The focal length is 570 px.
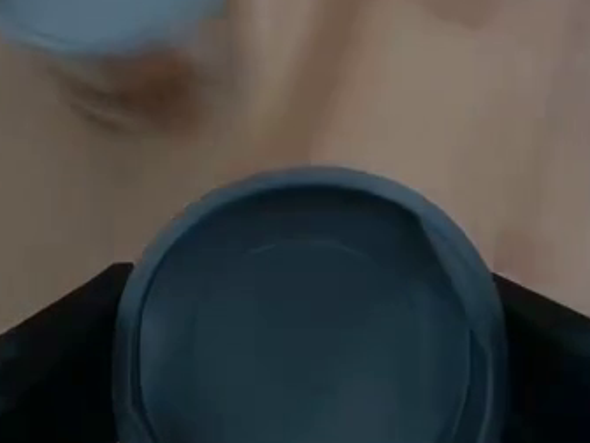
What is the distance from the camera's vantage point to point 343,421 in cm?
9.9

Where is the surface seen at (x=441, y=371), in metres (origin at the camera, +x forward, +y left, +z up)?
(0.099, -0.025, -0.025)

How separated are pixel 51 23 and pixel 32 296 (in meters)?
0.180

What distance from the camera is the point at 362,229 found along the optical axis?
9.8 centimetres

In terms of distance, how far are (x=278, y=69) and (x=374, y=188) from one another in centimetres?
25.1

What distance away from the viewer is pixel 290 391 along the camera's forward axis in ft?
0.321

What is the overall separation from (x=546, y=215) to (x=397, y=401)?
10.02 inches

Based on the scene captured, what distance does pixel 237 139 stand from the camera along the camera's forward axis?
32.1 cm

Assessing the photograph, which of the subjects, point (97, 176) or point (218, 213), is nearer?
point (218, 213)

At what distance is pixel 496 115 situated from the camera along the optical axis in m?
0.329

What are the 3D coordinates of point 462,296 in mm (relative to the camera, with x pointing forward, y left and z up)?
(97, -28, -12)

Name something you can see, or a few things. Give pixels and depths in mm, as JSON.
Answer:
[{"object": "can", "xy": [306, 340], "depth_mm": 98}]

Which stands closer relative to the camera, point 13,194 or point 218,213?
point 218,213

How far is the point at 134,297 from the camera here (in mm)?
90

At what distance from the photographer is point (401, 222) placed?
0.096 meters

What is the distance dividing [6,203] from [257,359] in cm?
26.6

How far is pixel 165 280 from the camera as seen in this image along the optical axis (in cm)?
9.3

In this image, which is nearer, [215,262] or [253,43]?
[215,262]
